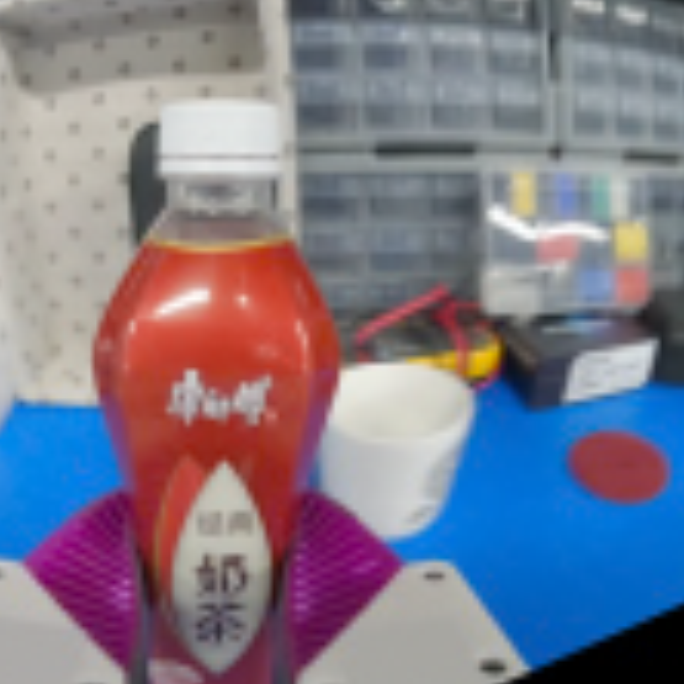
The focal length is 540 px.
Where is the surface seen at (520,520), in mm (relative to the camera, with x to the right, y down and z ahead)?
(122, 118, 325)

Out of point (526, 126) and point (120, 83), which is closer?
point (120, 83)

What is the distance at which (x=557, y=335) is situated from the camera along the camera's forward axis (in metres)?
0.457

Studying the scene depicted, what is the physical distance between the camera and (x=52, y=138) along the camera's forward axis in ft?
1.324

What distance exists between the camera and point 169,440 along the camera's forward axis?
0.095 metres

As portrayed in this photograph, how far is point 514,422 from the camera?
0.433 m

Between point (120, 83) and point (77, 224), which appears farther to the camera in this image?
point (77, 224)

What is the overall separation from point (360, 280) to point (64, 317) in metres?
0.292

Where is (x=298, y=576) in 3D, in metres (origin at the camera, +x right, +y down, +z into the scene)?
(-0.006, 0.048, 0.103)

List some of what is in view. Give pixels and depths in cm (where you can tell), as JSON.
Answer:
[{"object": "blue tabletop", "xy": [662, 520]}, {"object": "small red disc", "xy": [619, 465], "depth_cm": 36.4}, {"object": "red drink bottle", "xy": [218, 385], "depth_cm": 9.2}, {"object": "white cup", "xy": [403, 446], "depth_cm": 26.1}]

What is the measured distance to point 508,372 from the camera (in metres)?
0.488

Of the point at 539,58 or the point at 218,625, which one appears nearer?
the point at 218,625

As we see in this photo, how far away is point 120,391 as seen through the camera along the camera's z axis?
0.299 feet

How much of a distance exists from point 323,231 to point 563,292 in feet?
0.783

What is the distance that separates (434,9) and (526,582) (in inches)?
18.07

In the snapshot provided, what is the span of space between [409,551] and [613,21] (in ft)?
1.755

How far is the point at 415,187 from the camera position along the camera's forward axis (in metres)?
0.489

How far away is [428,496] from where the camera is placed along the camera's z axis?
293 mm
